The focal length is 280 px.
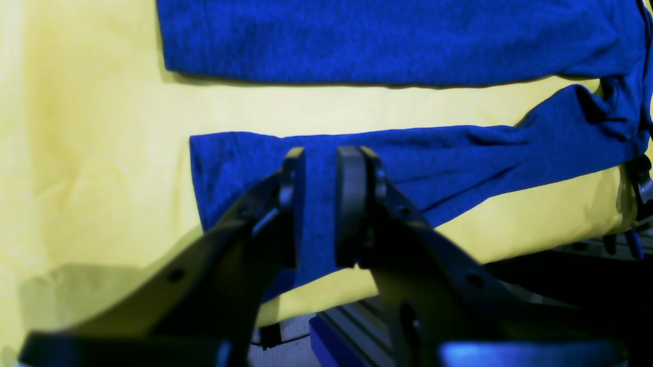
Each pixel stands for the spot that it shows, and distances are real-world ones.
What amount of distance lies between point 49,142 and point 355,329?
286mm

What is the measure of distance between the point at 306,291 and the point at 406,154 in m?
0.12

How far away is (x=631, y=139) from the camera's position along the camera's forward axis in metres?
0.32

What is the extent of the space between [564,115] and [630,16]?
187 mm

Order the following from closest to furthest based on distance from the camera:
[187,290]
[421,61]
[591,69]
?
1. [187,290]
2. [421,61]
3. [591,69]

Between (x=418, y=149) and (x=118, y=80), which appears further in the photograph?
(x=418, y=149)

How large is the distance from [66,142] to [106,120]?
1.9cm

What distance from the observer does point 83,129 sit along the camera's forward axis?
0.414 ft

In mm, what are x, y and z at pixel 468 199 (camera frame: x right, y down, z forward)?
(111, 11, 225)

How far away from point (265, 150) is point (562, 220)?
31.0 cm

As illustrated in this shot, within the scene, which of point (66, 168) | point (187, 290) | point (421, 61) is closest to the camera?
point (187, 290)

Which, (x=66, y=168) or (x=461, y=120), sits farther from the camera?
(x=461, y=120)

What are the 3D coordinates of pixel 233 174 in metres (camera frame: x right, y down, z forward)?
(-0.054, -0.007, 0.151)

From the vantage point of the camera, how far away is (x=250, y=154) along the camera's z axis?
0.15 meters

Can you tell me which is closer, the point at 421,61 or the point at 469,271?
the point at 469,271

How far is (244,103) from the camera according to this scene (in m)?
0.16

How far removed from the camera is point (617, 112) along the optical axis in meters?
0.30

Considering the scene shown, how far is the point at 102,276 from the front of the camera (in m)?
0.13

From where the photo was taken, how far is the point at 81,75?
0.12 metres

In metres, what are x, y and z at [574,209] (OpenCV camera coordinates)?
(0.257, 0.025, 0.291)

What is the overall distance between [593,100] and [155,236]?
0.40 meters

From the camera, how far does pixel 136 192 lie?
0.13 meters

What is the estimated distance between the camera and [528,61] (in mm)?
242
